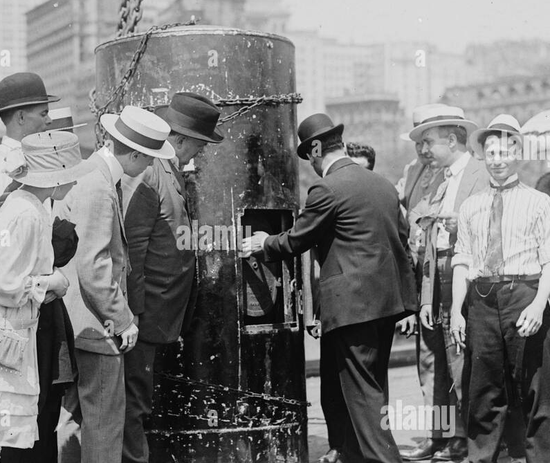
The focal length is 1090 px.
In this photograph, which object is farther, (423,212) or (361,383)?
(423,212)

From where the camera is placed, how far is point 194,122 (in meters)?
6.48

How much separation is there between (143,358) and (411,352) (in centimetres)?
891

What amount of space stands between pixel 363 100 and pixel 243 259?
5550 centimetres

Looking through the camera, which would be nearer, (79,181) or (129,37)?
(79,181)

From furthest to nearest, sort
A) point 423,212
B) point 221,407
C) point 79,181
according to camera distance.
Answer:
point 423,212 → point 221,407 → point 79,181

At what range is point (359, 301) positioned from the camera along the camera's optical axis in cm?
667

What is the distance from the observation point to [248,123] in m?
6.95

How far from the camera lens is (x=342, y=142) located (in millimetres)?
7156

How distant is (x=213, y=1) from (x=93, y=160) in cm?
2226

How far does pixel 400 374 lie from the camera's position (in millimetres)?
12863

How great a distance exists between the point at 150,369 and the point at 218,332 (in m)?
0.58

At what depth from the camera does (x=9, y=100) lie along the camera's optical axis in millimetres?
6566

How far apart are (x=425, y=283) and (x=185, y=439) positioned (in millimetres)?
2105

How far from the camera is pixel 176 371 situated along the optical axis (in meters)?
6.82

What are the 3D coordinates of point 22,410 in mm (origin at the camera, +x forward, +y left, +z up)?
(5019, 1185, -841)

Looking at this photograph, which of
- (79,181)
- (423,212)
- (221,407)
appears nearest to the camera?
(79,181)

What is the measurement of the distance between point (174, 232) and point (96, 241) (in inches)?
35.9

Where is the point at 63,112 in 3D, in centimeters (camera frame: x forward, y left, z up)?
(730, 142, 80)

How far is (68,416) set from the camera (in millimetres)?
6270

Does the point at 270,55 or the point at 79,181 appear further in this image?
the point at 270,55

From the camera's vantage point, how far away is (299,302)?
7.20m

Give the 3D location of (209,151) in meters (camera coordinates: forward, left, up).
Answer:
(6.90, 0.41, 0.51)
